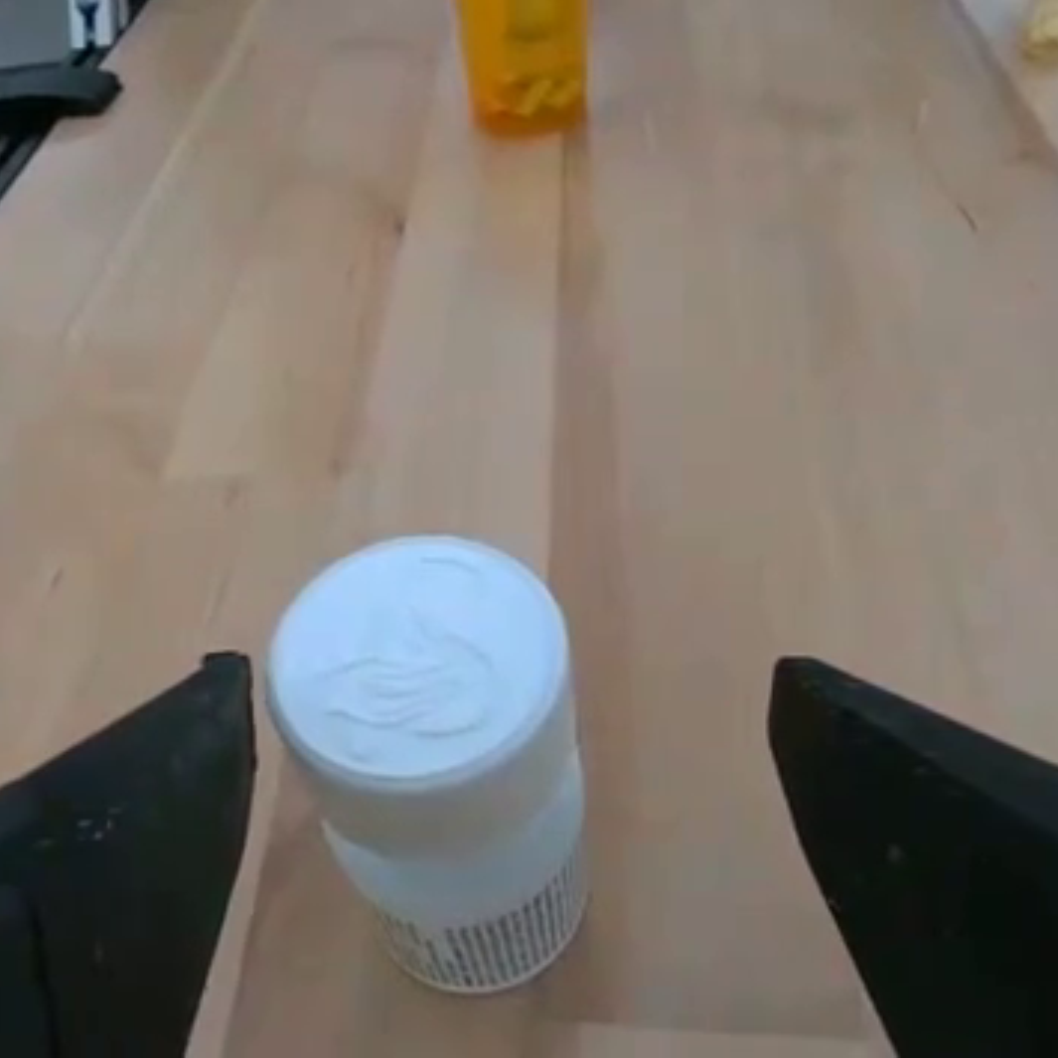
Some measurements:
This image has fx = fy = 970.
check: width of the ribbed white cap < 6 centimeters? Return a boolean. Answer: True
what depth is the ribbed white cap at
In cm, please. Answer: 10.3 centimeters.
